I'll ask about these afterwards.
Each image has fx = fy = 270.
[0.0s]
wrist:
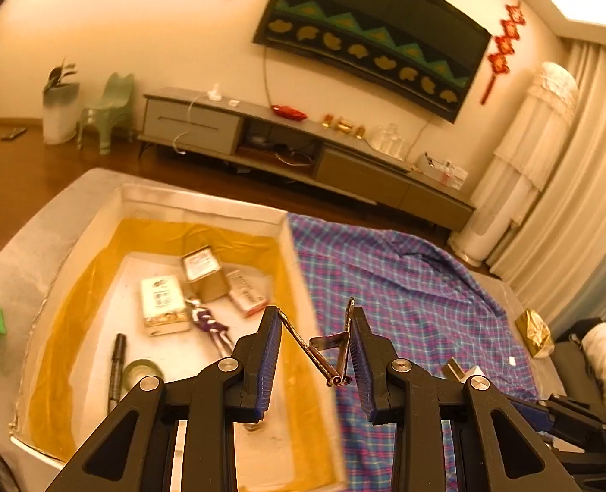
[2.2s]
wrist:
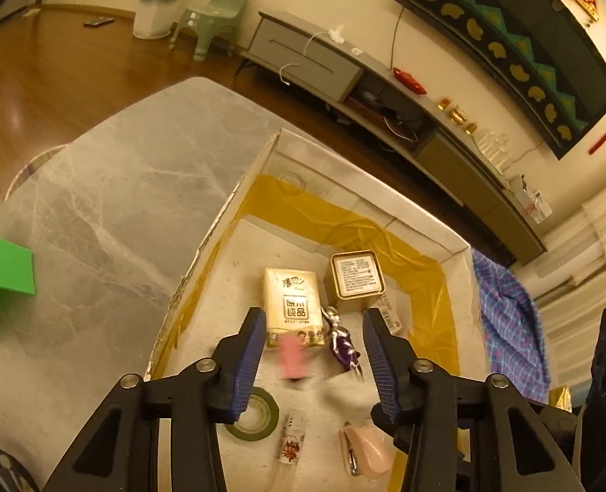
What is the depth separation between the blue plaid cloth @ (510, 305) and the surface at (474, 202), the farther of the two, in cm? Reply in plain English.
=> Compared with the blue plaid cloth @ (510, 305), the surface at (474, 202) is farther from the lens by 86.6 cm.
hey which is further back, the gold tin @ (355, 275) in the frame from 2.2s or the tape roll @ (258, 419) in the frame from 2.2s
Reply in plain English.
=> Given the gold tin @ (355, 275) in the frame from 2.2s and the tape roll @ (258, 419) in the frame from 2.2s, the farther one from the lens is the gold tin.
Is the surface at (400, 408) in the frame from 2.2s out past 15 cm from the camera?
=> no
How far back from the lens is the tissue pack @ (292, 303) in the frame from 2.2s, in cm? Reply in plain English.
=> The estimated depth of the tissue pack @ (292, 303) in the frame from 2.2s from the camera is 22.9 cm.
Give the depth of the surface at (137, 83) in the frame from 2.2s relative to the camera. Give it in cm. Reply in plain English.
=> The depth of the surface at (137, 83) in the frame from 2.2s is 99.1 cm.
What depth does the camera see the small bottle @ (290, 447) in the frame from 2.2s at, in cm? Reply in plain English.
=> The photo places the small bottle @ (290, 447) in the frame from 2.2s at a depth of 17.2 cm.
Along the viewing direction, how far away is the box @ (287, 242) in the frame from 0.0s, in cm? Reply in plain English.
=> The box @ (287, 242) in the frame from 0.0s has a depth from the camera of 30.5 cm.
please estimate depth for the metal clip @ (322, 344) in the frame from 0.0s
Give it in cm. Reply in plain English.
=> Measured from the camera, the metal clip @ (322, 344) in the frame from 0.0s is 12.0 cm away.
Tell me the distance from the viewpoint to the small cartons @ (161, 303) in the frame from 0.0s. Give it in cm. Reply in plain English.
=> The distance between the lens and the small cartons @ (161, 303) in the frame from 0.0s is 27.4 cm.
